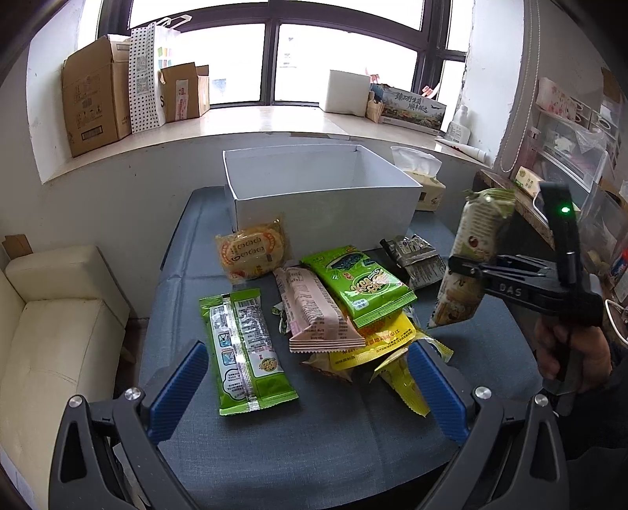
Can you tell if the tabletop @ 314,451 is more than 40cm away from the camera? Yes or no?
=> no
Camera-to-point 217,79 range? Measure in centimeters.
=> 71.4cm
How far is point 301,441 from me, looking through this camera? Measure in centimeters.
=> 19.0cm
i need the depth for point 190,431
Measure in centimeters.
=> 17.9cm
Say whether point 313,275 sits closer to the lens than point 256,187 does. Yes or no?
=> yes
